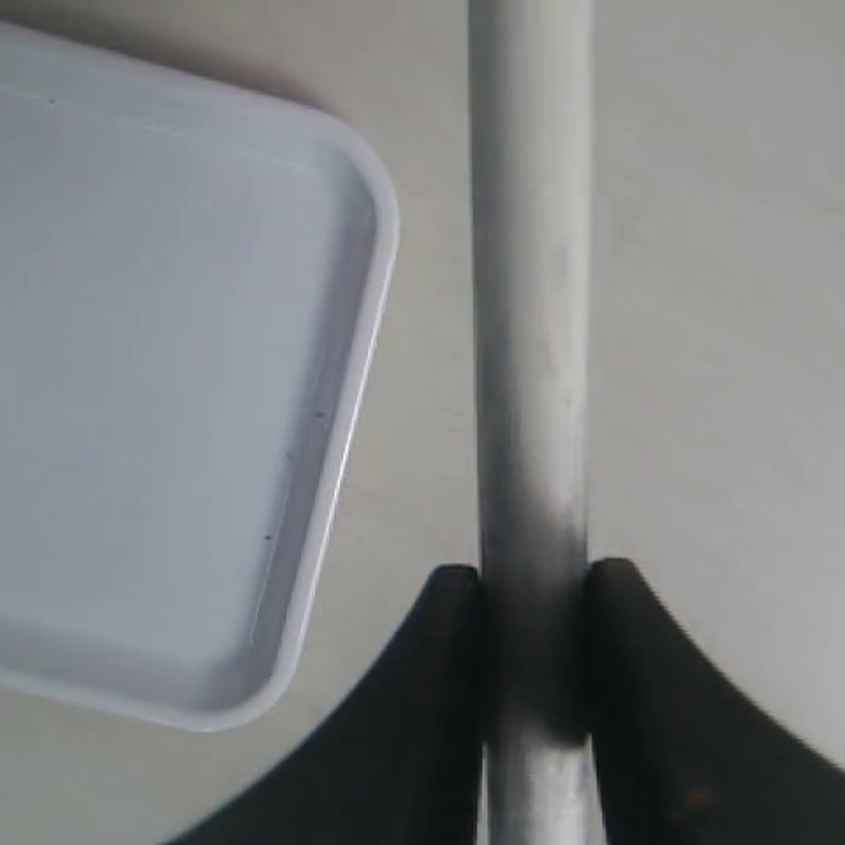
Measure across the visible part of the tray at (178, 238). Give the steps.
Physical size ≈ 20.1 cm
Edge pixels: (45, 694), (190, 77)
Size in pixels = √((190 - 45)² + (694 - 77)²) = 634 px
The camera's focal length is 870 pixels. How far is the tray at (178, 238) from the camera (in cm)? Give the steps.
Distance = focal length · physical size / size in pixels = 870 · 20.1 / 634 = 27.6 cm
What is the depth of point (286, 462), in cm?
27.4
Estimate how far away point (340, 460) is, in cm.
27.1
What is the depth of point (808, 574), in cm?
28.4
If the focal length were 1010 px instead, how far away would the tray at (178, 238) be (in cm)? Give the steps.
Distance = focal length · physical size / size in pixels = 1010 · 20.1 / 634 = 32.0 cm
